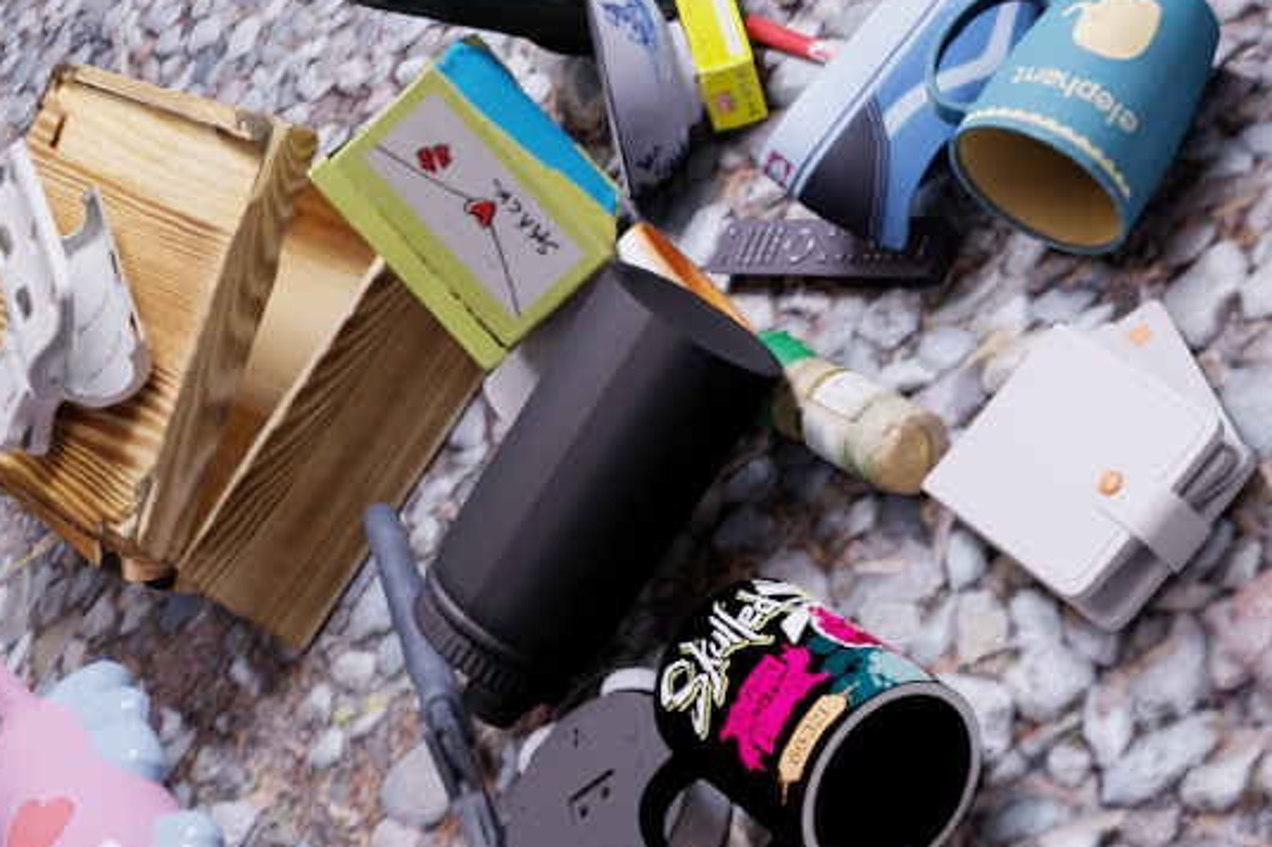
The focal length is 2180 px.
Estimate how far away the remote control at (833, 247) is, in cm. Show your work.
Opposite edges: (713, 251), (956, 251)
True size across the view: about 11.2 cm
Size in the image = 956 - 713 = 243 px
Depth = focal length * true size / size in the image = 2180 * 11.2 / 243 = 100.5 cm
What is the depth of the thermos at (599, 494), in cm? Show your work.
Opposite edges: (723, 311), (466, 706)
True size across the view: about 20.3 cm
Size in the image = sqrt((723 - 466)^2 + (706 - 311)^2) = 471 px
Depth = focal length * true size / size in the image = 2180 * 20.3 / 471 = 94.0 cm
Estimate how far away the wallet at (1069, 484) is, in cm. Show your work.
Opposite edges: (1164, 307), (978, 536)
True size across the view: about 11.2 cm
Size in the image = sqrt((1164 - 978)^2 + (536 - 307)^2) = 295 px
Depth = focal length * true size / size in the image = 2180 * 11.2 / 295 = 82.8 cm
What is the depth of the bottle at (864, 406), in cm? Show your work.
Opposite edges: (759, 340), (949, 442)
True size across the view: about 9.2 cm
Size in the image = sqrt((949 - 759)^2 + (442 - 340)^2) = 216 px
Depth = focal length * true size / size in the image = 2180 * 9.2 / 216 = 92.9 cm
